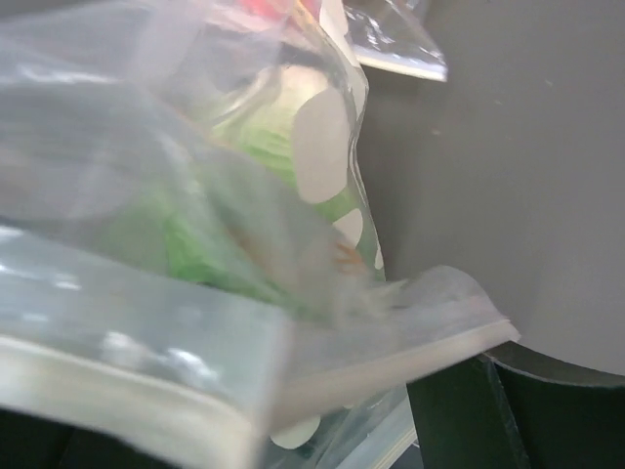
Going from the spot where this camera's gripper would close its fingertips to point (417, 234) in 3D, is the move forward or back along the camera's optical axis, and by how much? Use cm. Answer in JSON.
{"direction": "forward", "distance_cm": 10.7}

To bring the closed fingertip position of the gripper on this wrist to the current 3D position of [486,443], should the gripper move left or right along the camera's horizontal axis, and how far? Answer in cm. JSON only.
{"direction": "right", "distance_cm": 3.7}

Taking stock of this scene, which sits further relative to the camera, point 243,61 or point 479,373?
point 243,61

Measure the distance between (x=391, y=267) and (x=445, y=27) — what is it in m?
0.176

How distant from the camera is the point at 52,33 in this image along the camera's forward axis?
267 mm

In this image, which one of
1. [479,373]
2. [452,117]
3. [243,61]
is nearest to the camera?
[479,373]

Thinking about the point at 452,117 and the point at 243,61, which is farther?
the point at 452,117

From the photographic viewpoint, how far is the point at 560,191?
0.797ft

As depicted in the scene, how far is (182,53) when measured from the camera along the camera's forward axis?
0.830 feet

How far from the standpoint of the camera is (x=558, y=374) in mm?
67

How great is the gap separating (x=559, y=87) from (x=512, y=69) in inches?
1.26

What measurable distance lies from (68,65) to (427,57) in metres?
0.241

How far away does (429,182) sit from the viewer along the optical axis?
0.849ft

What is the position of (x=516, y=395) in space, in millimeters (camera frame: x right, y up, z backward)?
(33, -26, -62)

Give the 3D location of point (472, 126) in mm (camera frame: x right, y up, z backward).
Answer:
(109, 76, -259)

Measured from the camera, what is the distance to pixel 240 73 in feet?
0.770

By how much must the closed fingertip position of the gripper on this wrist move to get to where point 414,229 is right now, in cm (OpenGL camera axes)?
(7.2, 2.6, -10.7)

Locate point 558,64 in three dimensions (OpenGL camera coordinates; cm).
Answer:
(16.5, 11.6, -25.4)

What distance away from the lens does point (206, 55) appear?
0.247m

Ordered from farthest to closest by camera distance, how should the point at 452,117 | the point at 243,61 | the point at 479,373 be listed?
the point at 452,117 → the point at 243,61 → the point at 479,373

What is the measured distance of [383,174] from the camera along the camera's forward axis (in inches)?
10.45

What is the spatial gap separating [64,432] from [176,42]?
0.855 ft

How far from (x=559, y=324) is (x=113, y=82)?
325 mm

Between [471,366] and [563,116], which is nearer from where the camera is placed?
[471,366]

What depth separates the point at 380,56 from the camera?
0.232 metres

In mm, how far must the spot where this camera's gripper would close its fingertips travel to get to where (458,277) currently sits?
133
